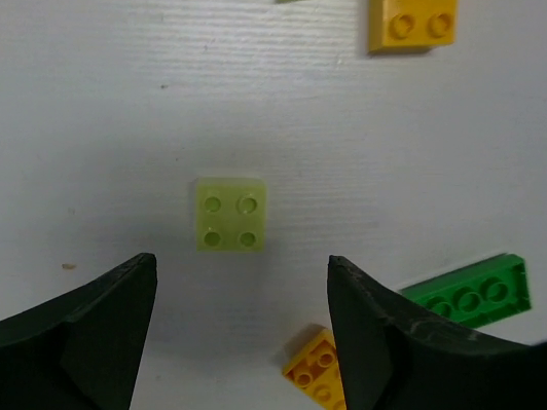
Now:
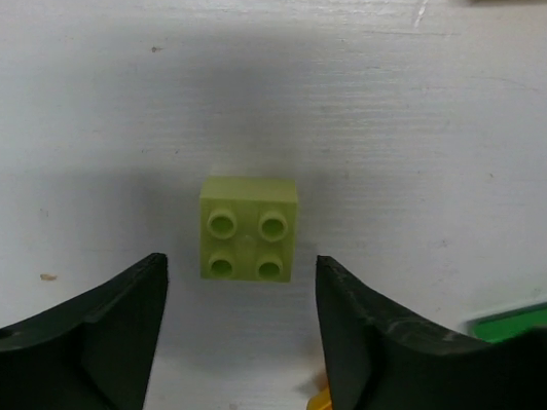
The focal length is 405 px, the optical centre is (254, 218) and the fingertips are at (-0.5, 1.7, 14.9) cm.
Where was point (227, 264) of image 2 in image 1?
[217, 236]
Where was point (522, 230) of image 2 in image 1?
[428, 211]
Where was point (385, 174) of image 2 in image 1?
[326, 172]
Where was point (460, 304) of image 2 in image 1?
[392, 274]
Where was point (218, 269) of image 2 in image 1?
[209, 241]
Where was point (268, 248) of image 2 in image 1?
[246, 221]
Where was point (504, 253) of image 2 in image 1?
[418, 230]
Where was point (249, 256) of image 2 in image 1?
[232, 229]
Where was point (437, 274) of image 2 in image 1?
[372, 249]
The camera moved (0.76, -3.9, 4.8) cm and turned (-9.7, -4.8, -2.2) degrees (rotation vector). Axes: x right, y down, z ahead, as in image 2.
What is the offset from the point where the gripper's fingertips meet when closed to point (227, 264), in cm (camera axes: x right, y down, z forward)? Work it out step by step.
Match in image 1: (217, 236)
Lens distortion: small
Without the rotation = (217, 236) rotated by (9.7, 4.8, 2.2) degrees = (252, 166)
Shift in y = 166 - 264 = -98 px
Pixels from centre = 166 - 218 = -52 px
Depth = (focal length * move down - pixels from centre * move ahead) / shift = (405 * (-3.9) - (-52) * 4.8) / (-98) = (-1579.5 - (-249.6)) / (-98) = -1329.9 / (-98) = 13.6 cm
Right of the camera = (x - centre x) * depth / focal length = (227 - 254) * 13.6 / 405 = -0.9 cm
Down from the camera = (y - centre y) * depth / focal length = (264 - 218) * 13.6 / 405 = 1.5 cm
Offset = (right, down, depth) - fingertips = (-0.9, 1.5, 13.6) - (-0.5, 1.7, 14.9) = (-0.4, -0.2, -1.3) cm
Would the fingertips close on that exact spot? maybe
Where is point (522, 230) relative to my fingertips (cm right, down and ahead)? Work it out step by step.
Match in image 1: (428, 211)
Lens distortion: small
Without the rotation = (428, 211) rotated by (9.7, 4.8, 2.2) degrees = (475, 148)
Shift in y = 148 - 230 = -82 px
Pixels from centre = 148 - 218 = -70 px
Depth = (focal length * move down - pixels from centre * move ahead) / shift = (405 * (-3.9) - (-70) * 4.8) / (-82) = (-1579.5 - (-336)) / (-82) = -1243.5 / (-82) = 15.2 cm
Right of the camera = (x - centre x) * depth / focal length = (522 - 254) * 15.2 / 405 = 10.1 cm
Down from the camera = (y - centre y) * depth / focal length = (230 - 218) * 15.2 / 405 = 0.5 cm
Offset = (right, down, depth) - fingertips = (10.1, 0.5, 15.2) - (-0.5, 1.7, 14.9) = (10.6, -1.2, 0.3) cm
Would the fingertips close on that exact spot? no
